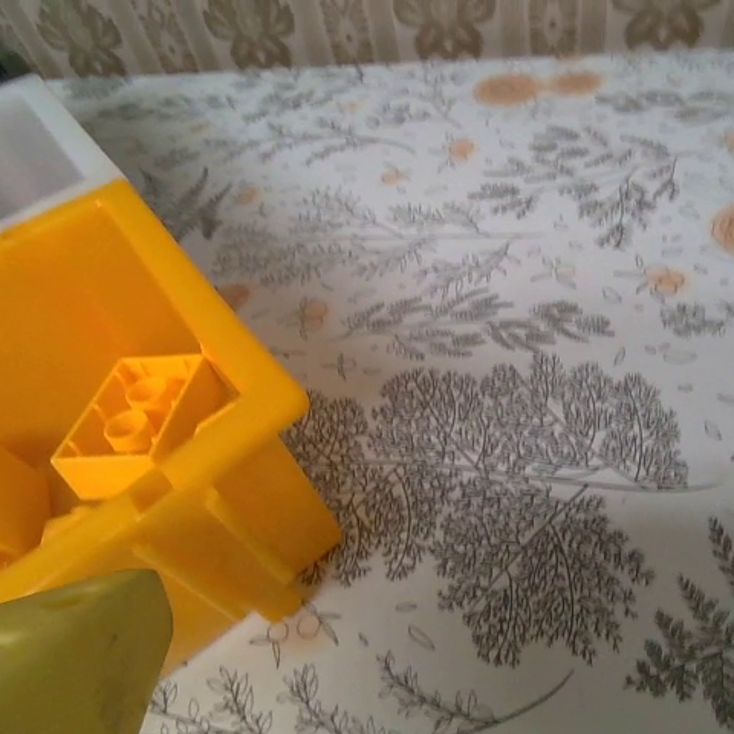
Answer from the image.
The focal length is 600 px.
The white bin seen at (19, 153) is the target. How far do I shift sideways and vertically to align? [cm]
19.2 to the left, then 4.7 up
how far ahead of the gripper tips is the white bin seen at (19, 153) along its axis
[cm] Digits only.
20.5
